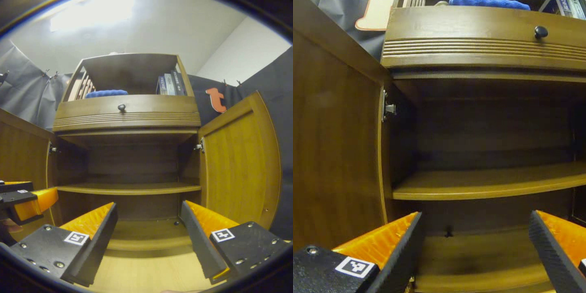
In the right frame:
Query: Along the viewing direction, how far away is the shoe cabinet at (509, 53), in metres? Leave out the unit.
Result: 0.305
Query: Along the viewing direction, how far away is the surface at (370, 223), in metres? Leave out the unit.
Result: 0.265
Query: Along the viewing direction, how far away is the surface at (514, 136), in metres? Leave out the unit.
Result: 0.642
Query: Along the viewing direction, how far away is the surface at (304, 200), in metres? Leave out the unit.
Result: 0.146
